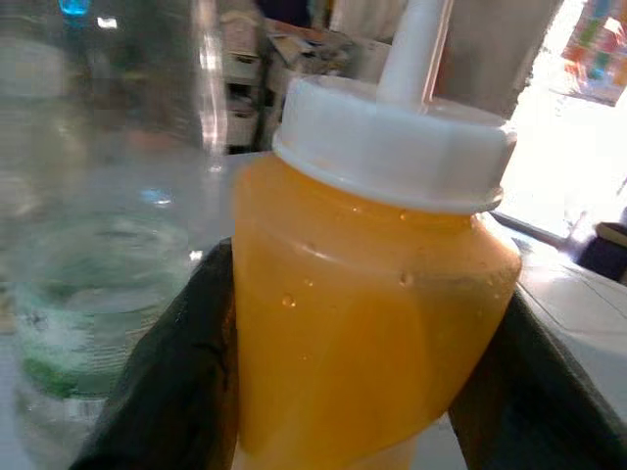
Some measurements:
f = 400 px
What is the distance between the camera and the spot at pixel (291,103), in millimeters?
I'd say 60mm.

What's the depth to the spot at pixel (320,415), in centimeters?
Around 6.1cm.

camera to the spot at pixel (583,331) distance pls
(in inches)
15.1in.

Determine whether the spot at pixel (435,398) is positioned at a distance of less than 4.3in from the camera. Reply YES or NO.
YES

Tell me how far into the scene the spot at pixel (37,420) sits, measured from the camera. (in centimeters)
It's about 14.1cm away.

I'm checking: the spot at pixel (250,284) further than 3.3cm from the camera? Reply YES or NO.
YES

